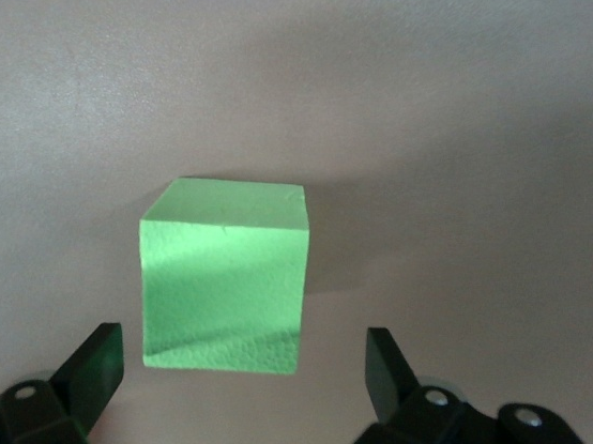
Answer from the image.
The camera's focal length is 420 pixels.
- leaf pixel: No leaf visible
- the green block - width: 5.9 centimetres
